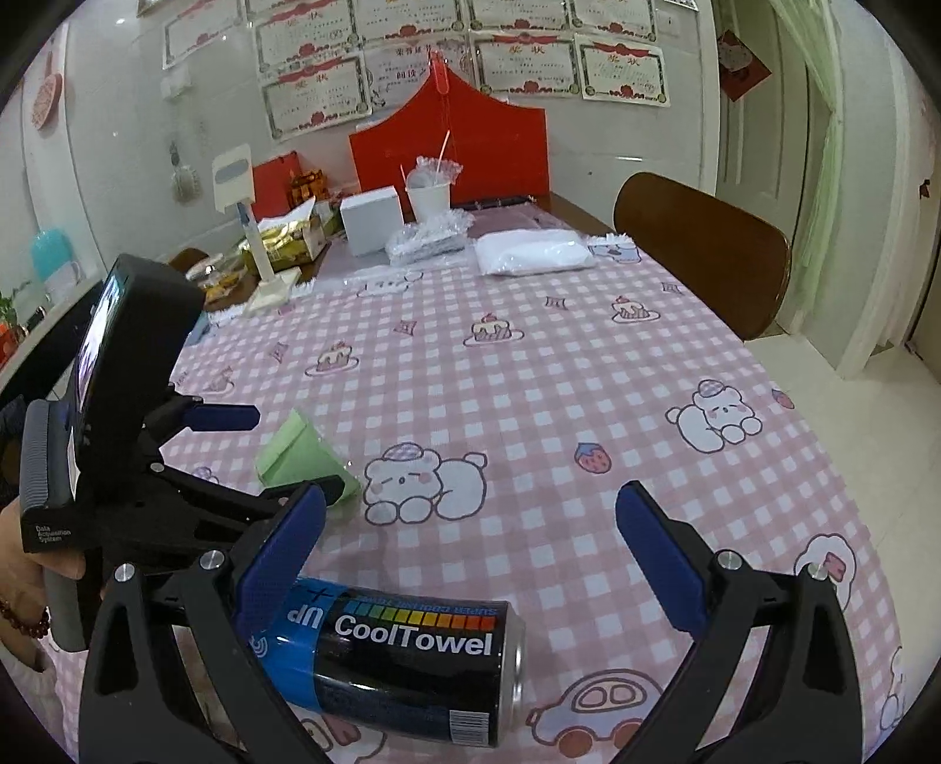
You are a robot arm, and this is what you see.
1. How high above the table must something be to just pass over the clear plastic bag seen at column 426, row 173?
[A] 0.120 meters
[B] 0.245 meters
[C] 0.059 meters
A
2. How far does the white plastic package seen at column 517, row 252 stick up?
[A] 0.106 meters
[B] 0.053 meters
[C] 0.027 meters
C
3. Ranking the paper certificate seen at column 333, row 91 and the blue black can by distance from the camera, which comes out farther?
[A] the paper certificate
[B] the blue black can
A
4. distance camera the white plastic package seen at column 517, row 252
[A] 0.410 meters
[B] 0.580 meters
A
